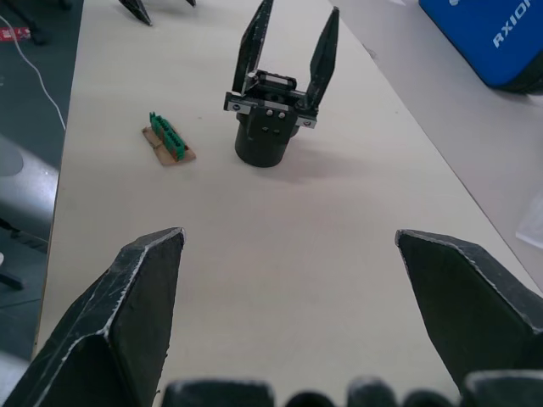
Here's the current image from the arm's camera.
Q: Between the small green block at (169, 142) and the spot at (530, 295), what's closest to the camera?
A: It's the spot at (530, 295).
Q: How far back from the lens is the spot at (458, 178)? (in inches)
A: Estimated at 14 inches.
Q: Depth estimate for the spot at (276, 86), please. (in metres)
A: I'd estimate 0.26 metres.
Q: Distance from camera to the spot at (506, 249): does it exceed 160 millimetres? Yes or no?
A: yes
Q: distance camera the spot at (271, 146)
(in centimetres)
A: Roughly 28 centimetres from the viewpoint.
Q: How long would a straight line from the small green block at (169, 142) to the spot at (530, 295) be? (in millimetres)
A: About 266 millimetres, straight-line.
